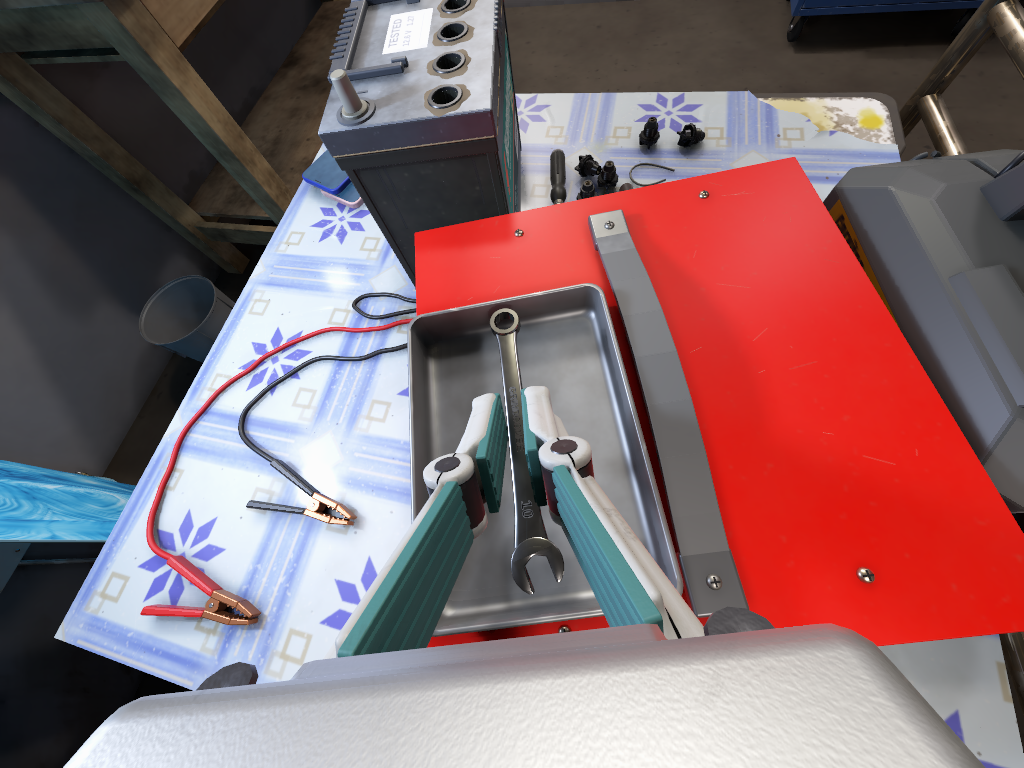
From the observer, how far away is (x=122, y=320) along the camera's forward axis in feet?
4.109

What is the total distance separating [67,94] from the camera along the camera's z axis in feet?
3.470

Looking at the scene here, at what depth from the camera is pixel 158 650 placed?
0.347 meters

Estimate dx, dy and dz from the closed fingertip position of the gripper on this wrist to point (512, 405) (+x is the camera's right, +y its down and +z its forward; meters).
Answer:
(-0.001, -0.009, 0.021)

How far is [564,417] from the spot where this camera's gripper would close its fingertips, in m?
0.060

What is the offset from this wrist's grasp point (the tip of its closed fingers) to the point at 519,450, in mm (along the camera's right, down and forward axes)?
(3, 12, 12)

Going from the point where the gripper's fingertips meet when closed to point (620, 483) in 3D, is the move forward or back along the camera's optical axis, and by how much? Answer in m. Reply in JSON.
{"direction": "forward", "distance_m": 0.034}

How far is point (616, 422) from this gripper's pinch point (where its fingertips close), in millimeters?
75

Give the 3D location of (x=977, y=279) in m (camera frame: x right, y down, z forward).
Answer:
(0.256, -0.058, 0.211)

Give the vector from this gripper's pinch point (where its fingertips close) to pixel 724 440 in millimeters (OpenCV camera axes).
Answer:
(115, 11, 38)

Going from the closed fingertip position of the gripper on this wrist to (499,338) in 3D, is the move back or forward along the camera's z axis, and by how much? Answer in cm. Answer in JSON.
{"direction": "forward", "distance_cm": 3.6}

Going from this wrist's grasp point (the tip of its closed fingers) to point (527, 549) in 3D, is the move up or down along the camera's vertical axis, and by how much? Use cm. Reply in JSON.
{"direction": "down", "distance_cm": 5.2}

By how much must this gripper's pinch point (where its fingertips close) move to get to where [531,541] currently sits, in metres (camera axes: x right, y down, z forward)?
(0.008, 0.049, -0.004)

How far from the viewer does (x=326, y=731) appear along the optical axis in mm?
43

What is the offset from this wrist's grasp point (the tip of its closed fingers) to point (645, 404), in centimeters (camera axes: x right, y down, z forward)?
(7.0, -0.9, 3.3)

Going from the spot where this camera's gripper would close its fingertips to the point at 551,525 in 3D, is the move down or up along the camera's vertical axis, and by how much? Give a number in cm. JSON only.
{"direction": "down", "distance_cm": 5.5}

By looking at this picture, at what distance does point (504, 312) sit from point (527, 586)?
0.135 meters

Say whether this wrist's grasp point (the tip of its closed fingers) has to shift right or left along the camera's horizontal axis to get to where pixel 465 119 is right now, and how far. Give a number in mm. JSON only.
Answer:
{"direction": "left", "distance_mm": 33}
